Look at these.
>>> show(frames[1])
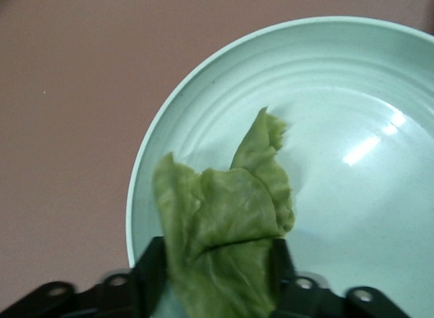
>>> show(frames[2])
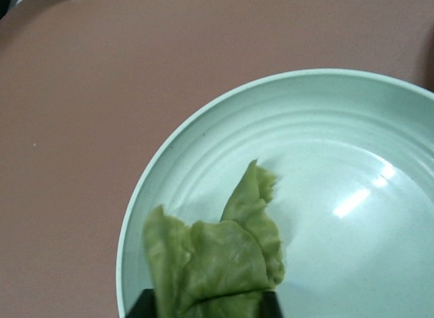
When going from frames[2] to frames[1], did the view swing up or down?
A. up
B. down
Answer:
B. down
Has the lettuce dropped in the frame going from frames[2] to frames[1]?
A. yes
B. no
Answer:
B. no
